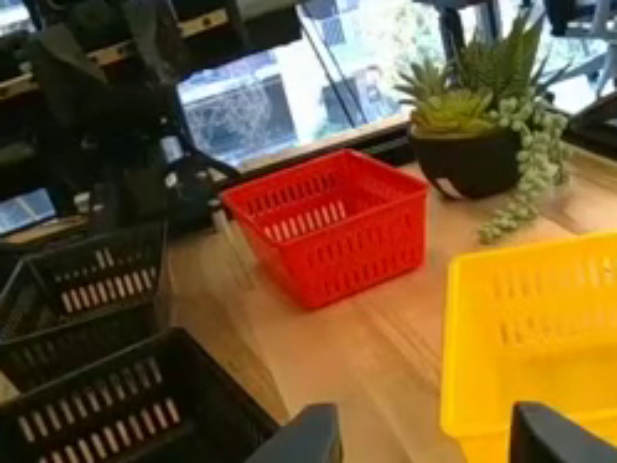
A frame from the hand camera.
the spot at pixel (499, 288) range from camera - 0.399 meters
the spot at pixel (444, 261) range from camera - 0.532 meters
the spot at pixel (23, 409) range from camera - 0.390 meters
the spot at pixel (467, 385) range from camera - 0.322 meters
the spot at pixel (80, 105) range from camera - 0.551 meters
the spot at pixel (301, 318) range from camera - 0.510 meters
